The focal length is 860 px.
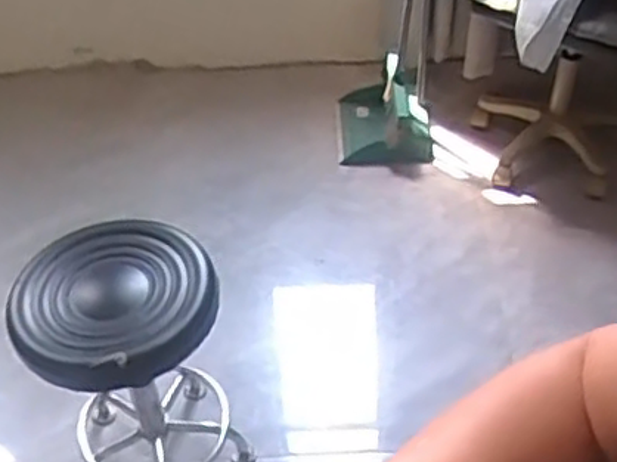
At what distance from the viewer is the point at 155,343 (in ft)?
4.306

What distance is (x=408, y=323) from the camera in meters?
2.036

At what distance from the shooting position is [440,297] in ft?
6.781

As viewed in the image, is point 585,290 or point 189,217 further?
point 189,217

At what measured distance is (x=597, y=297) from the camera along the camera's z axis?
2.007m

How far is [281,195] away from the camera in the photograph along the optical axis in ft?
7.757

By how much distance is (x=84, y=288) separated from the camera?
4.736ft

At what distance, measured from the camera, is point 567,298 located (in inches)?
79.41

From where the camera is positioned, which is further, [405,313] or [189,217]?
[189,217]

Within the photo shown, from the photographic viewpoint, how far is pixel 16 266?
2.170 metres

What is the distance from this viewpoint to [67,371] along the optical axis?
1.315m

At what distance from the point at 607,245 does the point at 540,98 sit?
64.3 cm

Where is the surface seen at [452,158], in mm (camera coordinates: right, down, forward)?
(414, -207, 2474)

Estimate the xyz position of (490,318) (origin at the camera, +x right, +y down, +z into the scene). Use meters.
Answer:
(0.434, 0.207, 2.023)

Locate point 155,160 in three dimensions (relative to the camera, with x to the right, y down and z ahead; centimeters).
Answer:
(-40.9, -18.9, 232.0)

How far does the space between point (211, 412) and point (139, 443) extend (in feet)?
0.557

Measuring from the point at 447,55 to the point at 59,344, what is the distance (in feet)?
5.517

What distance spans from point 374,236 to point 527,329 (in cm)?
48.7

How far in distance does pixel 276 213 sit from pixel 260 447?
2.412 feet

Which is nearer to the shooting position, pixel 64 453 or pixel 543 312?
pixel 64 453

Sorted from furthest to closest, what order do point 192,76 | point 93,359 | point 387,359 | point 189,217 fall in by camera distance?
point 192,76 > point 189,217 > point 387,359 > point 93,359

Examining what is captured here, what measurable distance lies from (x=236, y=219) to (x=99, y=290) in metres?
0.882

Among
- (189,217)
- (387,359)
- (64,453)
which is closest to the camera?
(64,453)
